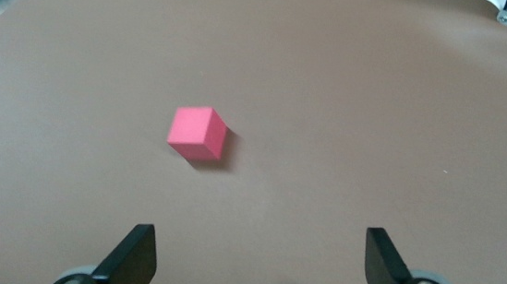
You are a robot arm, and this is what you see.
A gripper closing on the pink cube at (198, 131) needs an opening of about 8.4 cm.
